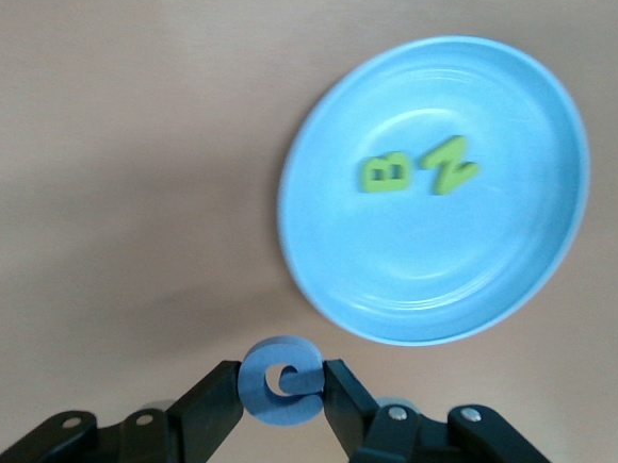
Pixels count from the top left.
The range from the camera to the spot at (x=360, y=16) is 0.235 m.
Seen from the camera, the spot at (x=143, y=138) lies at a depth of 0.240 m.
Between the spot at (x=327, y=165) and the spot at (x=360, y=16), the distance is 0.088 m.
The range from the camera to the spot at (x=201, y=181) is 0.253 m.
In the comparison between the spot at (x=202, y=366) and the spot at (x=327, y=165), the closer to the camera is the spot at (x=327, y=165).
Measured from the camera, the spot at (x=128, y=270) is 0.264 m away.
